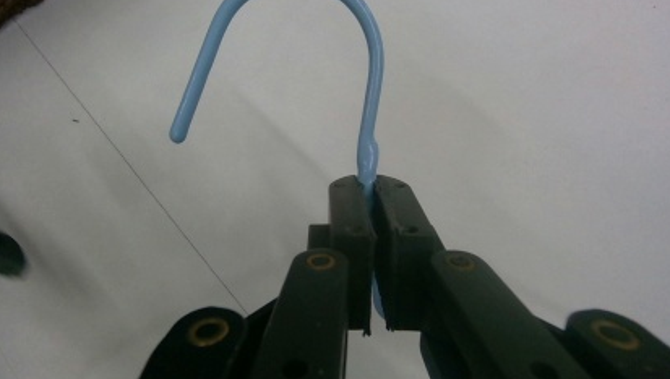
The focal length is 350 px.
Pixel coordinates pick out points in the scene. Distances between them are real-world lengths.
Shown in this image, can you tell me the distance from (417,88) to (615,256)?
0.415 feet

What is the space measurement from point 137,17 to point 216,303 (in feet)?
0.56

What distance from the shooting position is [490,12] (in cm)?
20.3

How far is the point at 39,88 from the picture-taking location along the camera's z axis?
190 millimetres

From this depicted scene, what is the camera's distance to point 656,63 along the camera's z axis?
19.4 cm

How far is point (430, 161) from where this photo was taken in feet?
0.59

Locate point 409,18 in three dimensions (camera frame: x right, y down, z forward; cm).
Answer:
(4.3, -9.8, 20.2)

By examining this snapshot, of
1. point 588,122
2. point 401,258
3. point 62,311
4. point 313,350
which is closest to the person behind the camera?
point 313,350

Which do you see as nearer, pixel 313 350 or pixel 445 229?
pixel 313 350

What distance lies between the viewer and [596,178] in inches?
6.98

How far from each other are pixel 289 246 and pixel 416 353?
0.245 feet

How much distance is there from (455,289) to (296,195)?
12.1 cm

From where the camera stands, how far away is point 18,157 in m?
0.18

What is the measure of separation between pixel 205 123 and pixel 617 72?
0.740 ft

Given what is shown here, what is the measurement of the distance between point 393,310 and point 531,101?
163mm

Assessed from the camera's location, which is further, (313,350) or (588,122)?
(588,122)

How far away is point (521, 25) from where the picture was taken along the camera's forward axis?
20.0 cm

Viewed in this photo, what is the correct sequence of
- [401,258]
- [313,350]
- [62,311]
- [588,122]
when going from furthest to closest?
[588,122]
[62,311]
[401,258]
[313,350]

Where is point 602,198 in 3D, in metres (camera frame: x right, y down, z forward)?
(0.133, 0.004, 0.175)

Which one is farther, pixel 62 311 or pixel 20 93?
pixel 20 93

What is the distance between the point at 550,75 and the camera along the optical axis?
192 mm

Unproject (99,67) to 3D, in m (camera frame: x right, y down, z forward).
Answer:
(-0.131, -0.068, 0.194)

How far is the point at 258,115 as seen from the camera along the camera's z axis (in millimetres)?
186
